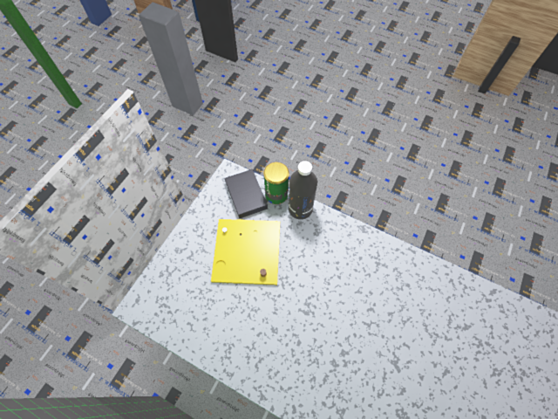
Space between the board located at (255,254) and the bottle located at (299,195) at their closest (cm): 3.7
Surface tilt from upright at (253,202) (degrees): 90
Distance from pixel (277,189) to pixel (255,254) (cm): 17.9
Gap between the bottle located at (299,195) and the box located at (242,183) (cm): 5.7
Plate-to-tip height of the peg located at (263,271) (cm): 2.1
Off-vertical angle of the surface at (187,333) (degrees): 90
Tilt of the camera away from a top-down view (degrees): 27
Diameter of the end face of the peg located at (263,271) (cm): 1.6
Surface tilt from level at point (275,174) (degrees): 0
